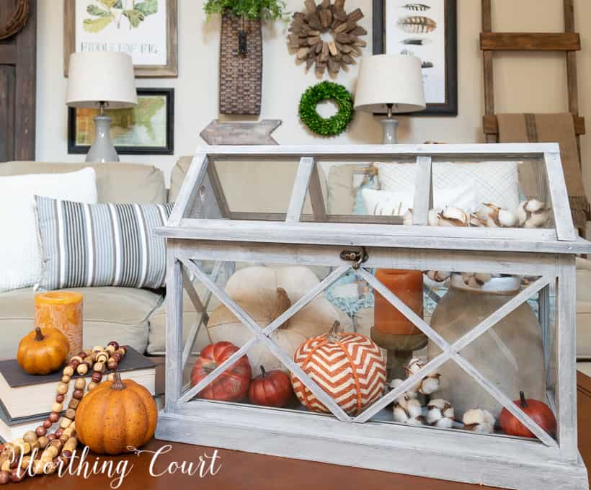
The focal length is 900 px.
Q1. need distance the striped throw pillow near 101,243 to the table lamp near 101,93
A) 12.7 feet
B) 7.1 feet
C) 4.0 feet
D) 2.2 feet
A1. C

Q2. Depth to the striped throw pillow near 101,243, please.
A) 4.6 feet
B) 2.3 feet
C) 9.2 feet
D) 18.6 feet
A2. C

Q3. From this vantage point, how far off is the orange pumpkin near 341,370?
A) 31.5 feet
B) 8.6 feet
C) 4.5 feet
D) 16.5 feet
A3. C

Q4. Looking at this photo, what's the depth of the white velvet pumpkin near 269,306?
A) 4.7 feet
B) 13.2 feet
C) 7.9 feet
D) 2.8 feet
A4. A

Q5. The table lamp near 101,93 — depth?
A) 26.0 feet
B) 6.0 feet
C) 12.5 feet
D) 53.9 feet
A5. C

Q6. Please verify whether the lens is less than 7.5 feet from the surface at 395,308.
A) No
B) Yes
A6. B

